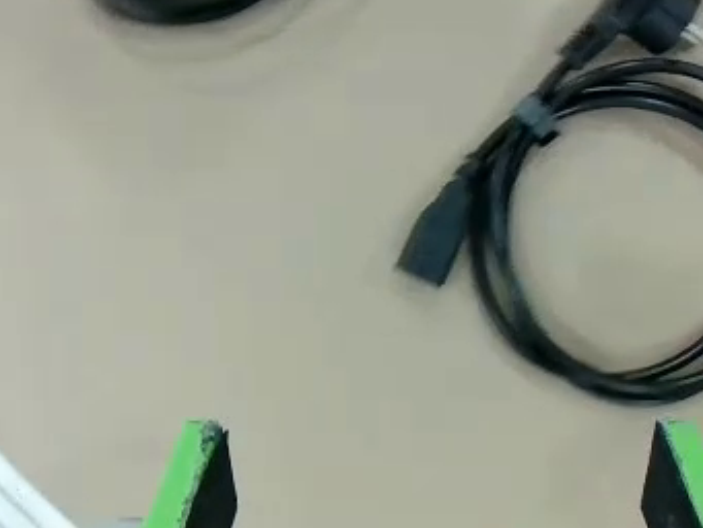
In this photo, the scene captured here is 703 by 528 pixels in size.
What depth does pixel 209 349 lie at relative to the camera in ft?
1.184

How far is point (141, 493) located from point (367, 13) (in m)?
0.271

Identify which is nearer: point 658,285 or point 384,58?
point 658,285

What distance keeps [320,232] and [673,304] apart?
0.170 metres

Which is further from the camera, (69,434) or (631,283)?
(69,434)

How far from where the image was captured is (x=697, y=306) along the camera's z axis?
31.9 cm

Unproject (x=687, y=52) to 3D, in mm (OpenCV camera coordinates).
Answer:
(159, -101, 318)

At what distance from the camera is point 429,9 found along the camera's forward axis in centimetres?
34.0

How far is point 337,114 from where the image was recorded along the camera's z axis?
13.72 inches

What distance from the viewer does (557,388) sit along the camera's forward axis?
0.332 metres

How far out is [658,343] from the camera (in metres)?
0.323

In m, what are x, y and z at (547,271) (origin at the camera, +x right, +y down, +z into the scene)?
(0.090, 0.003, 0.332)

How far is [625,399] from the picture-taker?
32.0 cm

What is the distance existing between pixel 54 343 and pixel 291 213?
15.0 cm

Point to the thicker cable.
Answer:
(638, 236)

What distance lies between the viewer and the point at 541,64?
1.086 ft

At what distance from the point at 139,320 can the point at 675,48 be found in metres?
0.297
